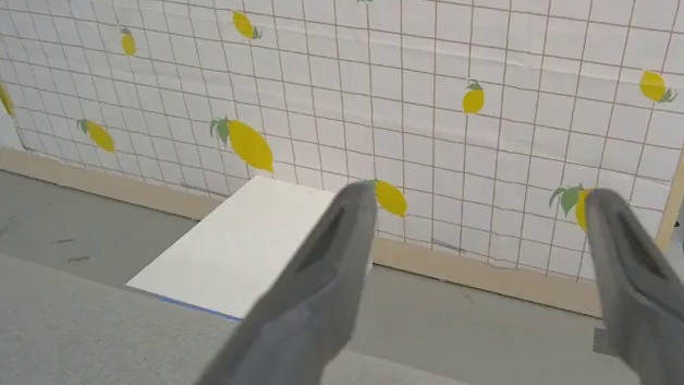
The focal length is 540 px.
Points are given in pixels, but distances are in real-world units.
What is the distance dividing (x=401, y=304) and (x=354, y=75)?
1.270 ft

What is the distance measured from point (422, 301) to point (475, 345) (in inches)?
4.90

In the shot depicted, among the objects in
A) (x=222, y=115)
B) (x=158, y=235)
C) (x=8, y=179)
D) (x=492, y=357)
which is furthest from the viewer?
(x=8, y=179)

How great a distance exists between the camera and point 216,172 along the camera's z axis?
3.452 feet

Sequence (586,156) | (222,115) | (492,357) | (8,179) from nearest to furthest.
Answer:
(586,156)
(492,357)
(222,115)
(8,179)

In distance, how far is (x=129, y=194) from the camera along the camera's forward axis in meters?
1.207

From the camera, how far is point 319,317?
8.2cm

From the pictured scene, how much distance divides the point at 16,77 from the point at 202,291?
673 mm

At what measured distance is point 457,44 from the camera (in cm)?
69.6

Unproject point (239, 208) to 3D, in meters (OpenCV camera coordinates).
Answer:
(-0.161, 0.025, 0.937)

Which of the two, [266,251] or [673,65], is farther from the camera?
[266,251]

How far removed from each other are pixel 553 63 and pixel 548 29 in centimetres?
4.5

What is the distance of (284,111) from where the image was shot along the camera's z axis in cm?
89.8

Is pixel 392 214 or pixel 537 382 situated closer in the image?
pixel 537 382

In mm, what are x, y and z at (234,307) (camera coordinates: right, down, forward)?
(-131, 144, 745)

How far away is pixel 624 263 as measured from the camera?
8.1 cm

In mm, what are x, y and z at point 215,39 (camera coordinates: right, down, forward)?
(-194, -239, 884)

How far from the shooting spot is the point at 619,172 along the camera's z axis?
0.679m

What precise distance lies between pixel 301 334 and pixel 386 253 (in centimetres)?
88.8

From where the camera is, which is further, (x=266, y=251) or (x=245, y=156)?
(x=245, y=156)

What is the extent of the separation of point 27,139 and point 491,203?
3.225ft

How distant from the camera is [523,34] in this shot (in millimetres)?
647

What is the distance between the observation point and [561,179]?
72.7 centimetres
